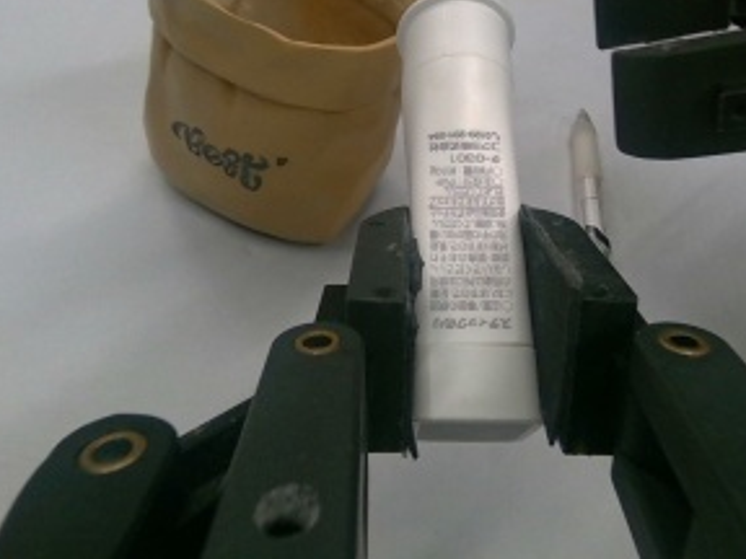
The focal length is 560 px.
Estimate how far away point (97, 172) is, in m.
0.20
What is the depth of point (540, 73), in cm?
30.6
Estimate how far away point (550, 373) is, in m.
0.08
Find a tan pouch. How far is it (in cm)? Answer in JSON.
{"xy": [270, 112], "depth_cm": 15.1}
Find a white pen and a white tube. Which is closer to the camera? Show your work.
White pen: at (584, 135), depth ≈ 25.9 cm
White tube: at (477, 402), depth ≈ 8.1 cm
Compare the depths: 8.1 < 25.9
Closer to the camera: white tube
